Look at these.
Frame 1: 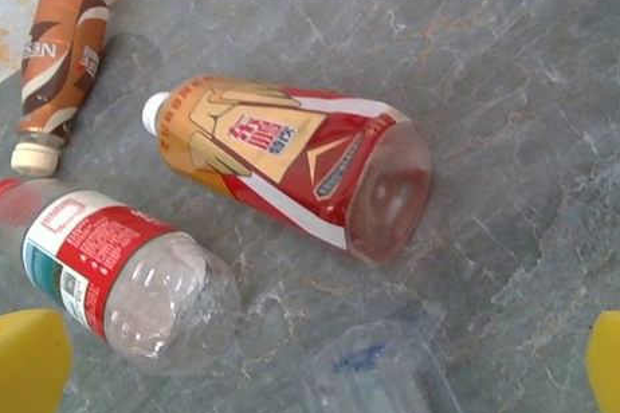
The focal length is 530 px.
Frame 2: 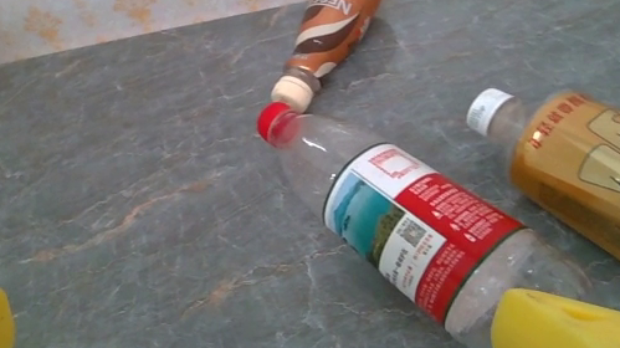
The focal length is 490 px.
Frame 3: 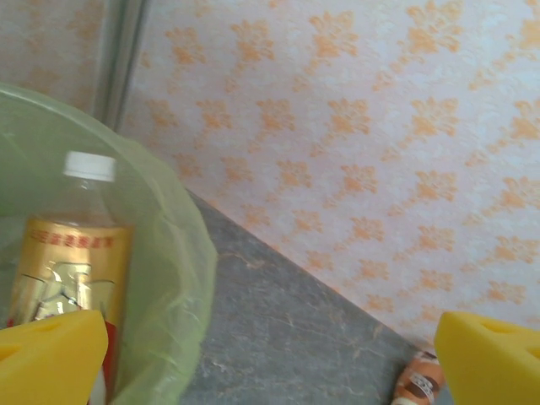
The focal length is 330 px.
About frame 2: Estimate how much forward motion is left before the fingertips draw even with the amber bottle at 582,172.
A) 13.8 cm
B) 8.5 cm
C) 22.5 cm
A
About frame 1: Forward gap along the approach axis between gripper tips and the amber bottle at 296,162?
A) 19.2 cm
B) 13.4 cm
B
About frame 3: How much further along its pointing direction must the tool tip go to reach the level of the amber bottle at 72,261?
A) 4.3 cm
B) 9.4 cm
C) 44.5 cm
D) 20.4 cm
B
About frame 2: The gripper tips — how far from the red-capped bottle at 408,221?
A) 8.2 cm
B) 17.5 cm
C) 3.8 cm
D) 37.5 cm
B
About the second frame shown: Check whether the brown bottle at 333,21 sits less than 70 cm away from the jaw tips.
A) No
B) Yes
B
